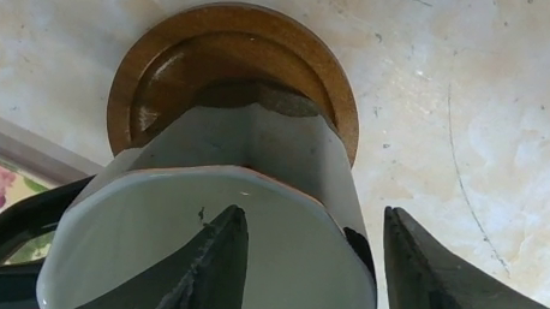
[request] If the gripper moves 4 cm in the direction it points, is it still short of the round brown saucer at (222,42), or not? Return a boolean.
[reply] True
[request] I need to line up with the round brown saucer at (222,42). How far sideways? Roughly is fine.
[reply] Left: 4 cm.
